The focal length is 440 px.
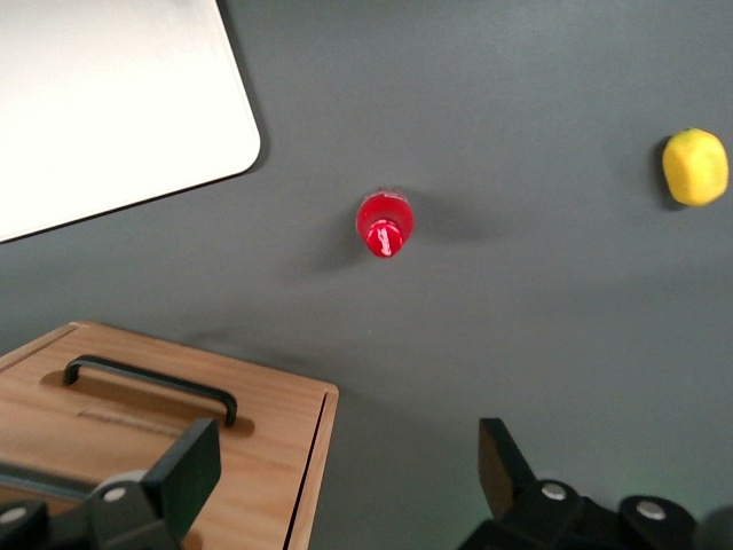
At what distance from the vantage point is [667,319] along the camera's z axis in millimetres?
533

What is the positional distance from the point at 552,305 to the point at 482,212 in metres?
0.144

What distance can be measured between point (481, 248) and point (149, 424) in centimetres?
38.6

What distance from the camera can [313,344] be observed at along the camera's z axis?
545 mm

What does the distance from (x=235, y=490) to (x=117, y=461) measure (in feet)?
0.320

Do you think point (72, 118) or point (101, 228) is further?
point (101, 228)

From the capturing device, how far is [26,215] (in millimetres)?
504

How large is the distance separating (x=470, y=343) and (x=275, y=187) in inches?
11.67

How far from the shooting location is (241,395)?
18.86 inches

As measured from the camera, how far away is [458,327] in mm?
538

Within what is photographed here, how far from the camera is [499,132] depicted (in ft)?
1.559

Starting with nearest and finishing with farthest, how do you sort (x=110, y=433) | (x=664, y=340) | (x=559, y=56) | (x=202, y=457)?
(x=202, y=457) → (x=110, y=433) → (x=559, y=56) → (x=664, y=340)

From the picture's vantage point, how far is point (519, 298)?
52.7 centimetres

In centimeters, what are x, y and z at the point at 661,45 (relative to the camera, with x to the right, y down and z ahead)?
(29.8, -23.7, 45.0)

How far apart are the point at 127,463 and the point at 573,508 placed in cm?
36.9

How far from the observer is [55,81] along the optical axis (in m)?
0.464

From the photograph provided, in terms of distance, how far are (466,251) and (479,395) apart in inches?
7.52

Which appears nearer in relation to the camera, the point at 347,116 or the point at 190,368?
the point at 347,116

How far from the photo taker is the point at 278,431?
0.439 metres

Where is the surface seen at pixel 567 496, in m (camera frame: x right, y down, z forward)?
(0.041, 0.047, 0.092)

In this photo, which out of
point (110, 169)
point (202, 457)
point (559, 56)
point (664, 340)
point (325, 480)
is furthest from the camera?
point (325, 480)

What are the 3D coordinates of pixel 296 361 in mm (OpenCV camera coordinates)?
(-95, 107, 552)

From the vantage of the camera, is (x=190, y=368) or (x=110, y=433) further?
(x=190, y=368)
